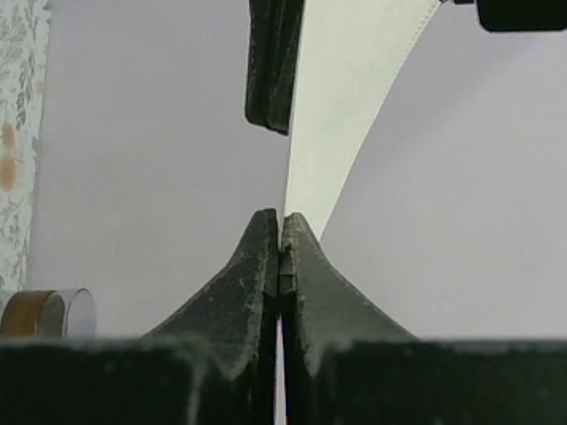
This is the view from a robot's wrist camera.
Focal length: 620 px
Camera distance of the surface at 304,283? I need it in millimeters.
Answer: Approximately 99 mm
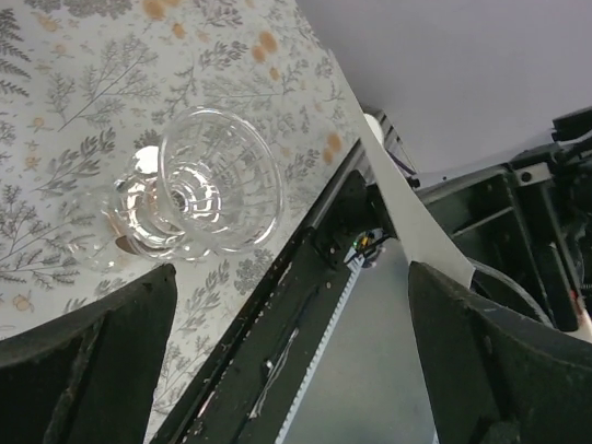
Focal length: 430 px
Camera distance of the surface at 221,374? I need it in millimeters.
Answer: Approximately 501 mm
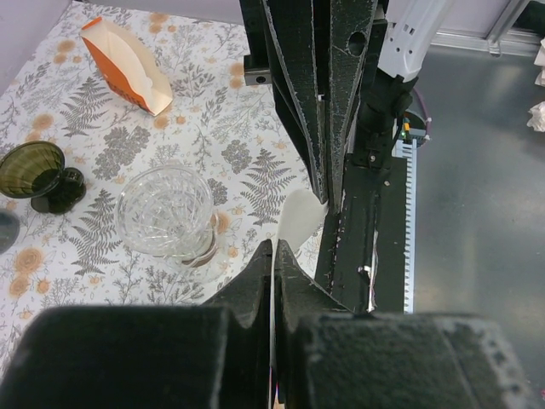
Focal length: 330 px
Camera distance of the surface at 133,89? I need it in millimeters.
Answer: Approximately 619 mm
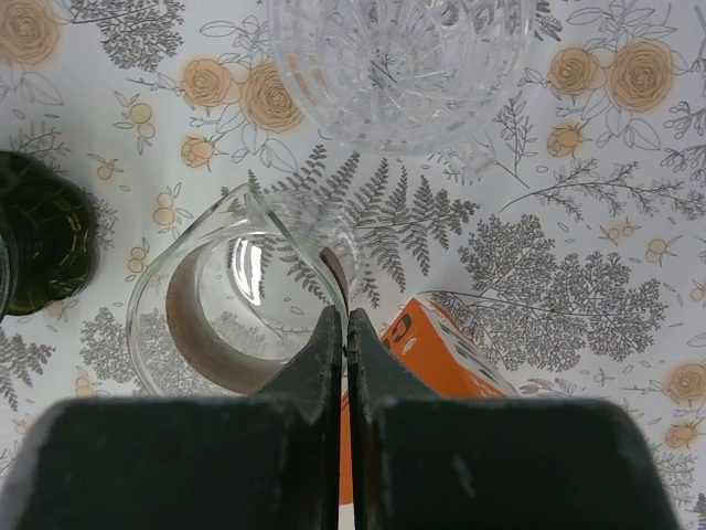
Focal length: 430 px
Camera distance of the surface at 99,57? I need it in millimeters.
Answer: Approximately 246 mm
